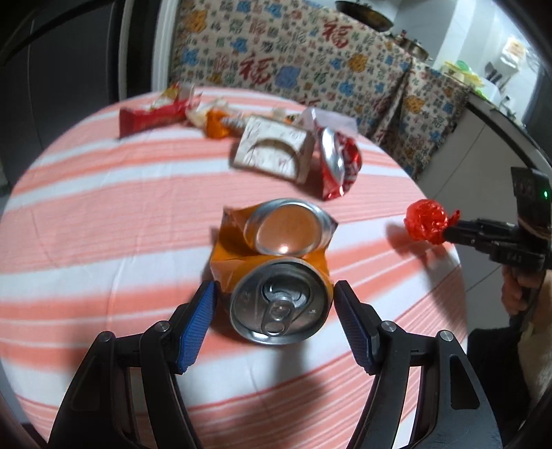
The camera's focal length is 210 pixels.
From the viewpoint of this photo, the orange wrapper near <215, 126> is 23.3 centimeters away.
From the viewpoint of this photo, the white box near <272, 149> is 21.6 centimeters away.
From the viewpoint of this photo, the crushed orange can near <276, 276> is 10.1 centimeters away.
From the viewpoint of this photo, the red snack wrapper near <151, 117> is 20.7 centimeters away.
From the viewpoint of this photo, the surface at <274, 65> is 57.4 centimeters away.
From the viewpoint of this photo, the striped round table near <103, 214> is 14.0 centimeters away.
